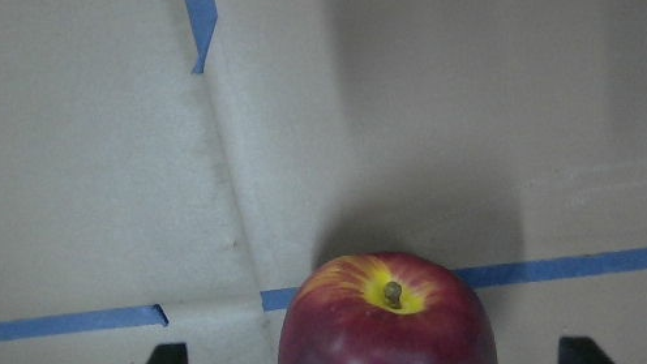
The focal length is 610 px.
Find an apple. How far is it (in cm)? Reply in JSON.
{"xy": [388, 350], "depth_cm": 18.5}
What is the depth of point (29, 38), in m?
0.212
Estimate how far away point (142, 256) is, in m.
0.244
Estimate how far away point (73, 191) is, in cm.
23.5
